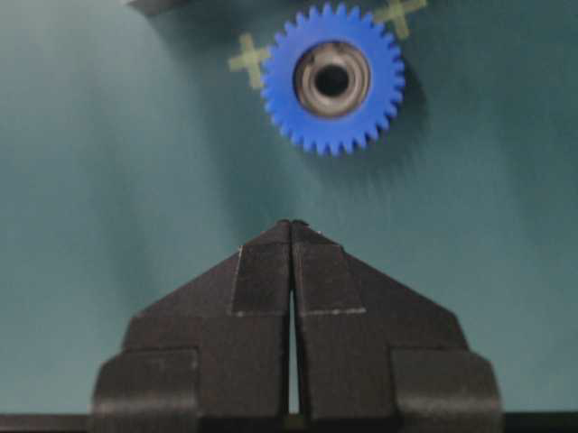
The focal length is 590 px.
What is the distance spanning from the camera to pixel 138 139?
28.7cm

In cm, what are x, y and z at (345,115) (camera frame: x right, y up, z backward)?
(2.6, 4.8, -25.2)

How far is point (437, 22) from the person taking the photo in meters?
0.26

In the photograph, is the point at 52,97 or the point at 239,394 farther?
the point at 52,97

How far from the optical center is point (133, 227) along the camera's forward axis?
29.2 cm

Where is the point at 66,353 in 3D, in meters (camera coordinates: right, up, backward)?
(-0.114, -0.066, -0.305)

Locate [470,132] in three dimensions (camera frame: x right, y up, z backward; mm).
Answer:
(82, 41, -259)

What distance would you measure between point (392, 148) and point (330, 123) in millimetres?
34

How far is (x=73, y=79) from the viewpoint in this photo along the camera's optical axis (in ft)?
0.95

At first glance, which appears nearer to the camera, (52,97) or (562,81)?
(562,81)

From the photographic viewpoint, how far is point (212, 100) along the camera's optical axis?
27.9cm

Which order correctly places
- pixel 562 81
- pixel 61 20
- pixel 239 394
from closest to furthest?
pixel 239 394
pixel 562 81
pixel 61 20

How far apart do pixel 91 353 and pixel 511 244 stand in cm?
21.3

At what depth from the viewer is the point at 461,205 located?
10.31 inches

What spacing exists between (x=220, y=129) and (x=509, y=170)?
0.13m

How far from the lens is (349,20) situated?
9.65 inches

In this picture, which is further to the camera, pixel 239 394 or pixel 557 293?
pixel 557 293

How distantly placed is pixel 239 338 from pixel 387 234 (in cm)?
19.1

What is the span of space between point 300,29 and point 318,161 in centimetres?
5.9

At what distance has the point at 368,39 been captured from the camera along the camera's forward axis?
0.802 feet

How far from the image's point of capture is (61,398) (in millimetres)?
309

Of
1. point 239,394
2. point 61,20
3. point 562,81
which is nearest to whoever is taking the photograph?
point 239,394

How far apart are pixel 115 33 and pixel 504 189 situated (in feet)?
0.65
